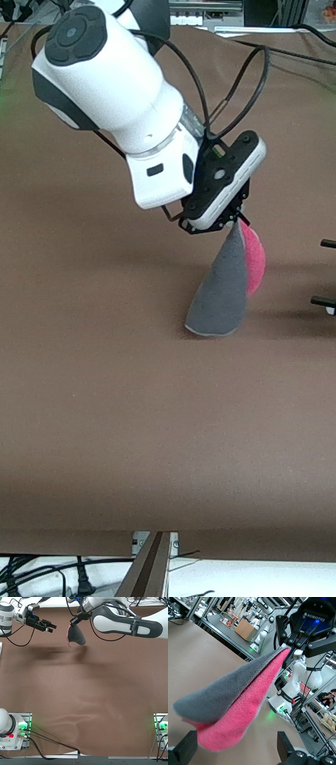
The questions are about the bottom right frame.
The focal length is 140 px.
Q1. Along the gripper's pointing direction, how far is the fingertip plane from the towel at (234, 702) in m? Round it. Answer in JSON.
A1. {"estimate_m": 0.05}

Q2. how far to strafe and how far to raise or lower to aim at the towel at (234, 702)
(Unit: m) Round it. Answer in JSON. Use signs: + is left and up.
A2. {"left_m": 0.01, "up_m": 0.03}

